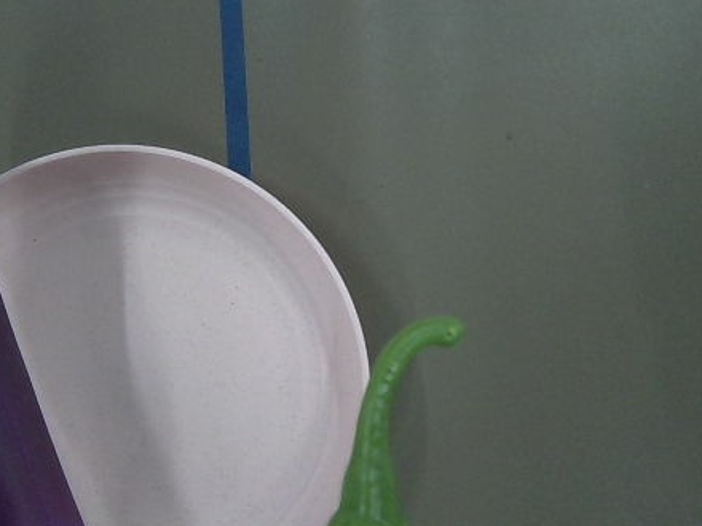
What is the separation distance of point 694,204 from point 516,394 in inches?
4.58

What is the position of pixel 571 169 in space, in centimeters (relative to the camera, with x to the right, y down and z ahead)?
(9.8, -4.2, 33.3)

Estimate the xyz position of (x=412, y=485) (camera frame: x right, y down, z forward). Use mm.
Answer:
(27, 98, 332)

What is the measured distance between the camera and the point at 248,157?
1.065 feet

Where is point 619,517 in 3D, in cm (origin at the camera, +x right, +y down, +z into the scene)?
(11.8, 11.2, 33.8)

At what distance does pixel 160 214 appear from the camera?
1.035ft

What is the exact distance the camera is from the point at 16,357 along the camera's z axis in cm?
27.8

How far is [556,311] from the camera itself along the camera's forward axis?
0.33m

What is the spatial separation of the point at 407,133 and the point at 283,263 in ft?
0.26

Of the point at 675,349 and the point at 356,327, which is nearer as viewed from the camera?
the point at 356,327

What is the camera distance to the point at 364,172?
0.33 m

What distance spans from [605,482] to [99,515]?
0.22 metres

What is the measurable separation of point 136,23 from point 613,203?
22.7 centimetres

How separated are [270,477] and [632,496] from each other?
16.0cm

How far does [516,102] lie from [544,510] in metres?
0.18

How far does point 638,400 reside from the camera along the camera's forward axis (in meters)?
0.34

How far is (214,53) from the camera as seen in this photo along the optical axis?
0.32 m

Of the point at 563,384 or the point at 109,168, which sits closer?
the point at 109,168

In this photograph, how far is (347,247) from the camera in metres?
0.33

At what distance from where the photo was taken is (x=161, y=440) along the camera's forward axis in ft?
1.06

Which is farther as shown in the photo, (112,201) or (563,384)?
(563,384)
